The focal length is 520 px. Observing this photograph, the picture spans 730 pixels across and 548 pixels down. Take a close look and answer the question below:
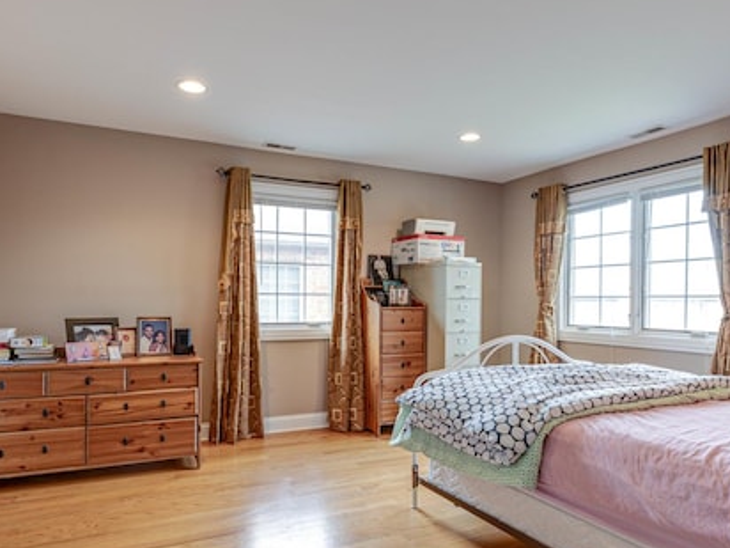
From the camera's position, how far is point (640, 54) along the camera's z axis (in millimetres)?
2752

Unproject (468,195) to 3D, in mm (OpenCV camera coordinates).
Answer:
(1075, -804, 5500)

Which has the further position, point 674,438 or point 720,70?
point 720,70

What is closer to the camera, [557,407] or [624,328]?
[557,407]

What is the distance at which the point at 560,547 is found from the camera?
1.98 metres

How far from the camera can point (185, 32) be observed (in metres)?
2.55

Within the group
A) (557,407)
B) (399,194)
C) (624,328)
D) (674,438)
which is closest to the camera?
(674,438)

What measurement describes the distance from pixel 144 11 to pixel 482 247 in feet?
13.1

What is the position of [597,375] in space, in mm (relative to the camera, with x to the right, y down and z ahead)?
(1207, 528, 2715)

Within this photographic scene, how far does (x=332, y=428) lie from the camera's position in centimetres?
461

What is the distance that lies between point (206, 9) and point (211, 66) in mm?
571

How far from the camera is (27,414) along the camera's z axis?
3.13 metres

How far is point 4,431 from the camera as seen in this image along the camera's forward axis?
3064mm

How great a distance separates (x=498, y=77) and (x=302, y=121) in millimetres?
1404

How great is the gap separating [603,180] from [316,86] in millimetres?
2716

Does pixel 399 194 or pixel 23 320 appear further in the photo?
pixel 399 194

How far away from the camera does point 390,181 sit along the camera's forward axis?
200 inches

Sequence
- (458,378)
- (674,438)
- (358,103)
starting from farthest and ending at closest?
(358,103), (458,378), (674,438)

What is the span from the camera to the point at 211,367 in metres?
4.25

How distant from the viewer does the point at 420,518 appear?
2761mm

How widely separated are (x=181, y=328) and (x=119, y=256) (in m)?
0.72

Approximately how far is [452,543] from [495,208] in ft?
12.7

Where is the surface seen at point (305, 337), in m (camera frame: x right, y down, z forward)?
(-0.54, 0.58, 4.66)
